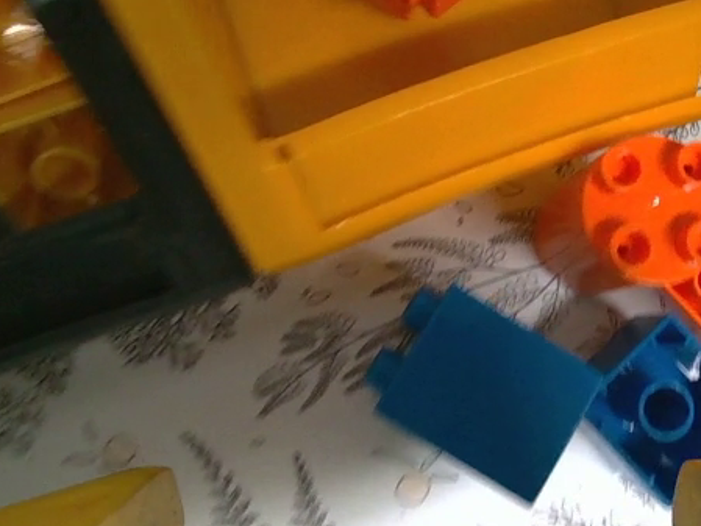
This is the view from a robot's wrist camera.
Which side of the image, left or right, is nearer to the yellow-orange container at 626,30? Right
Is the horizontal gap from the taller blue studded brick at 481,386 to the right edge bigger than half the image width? No
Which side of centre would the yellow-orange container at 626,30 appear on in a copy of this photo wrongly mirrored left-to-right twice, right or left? Right
